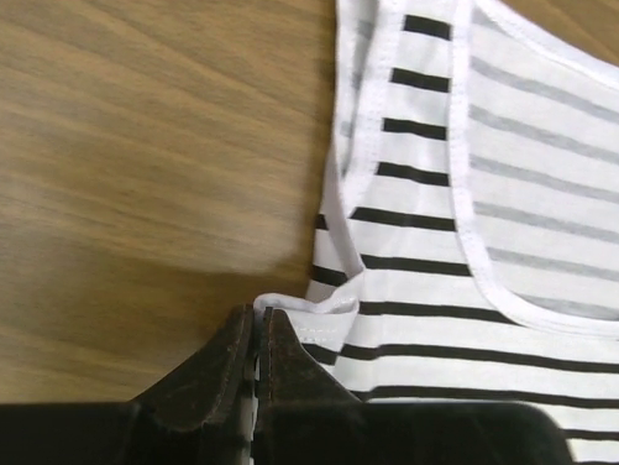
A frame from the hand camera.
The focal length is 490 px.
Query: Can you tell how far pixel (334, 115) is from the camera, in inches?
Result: 7 inches
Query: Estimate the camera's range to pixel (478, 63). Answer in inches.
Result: 8 inches
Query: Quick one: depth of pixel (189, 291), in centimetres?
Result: 17 centimetres
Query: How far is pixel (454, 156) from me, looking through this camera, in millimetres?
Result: 199 millimetres
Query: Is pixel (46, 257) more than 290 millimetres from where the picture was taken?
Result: no
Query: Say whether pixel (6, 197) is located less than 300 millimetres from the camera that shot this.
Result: yes
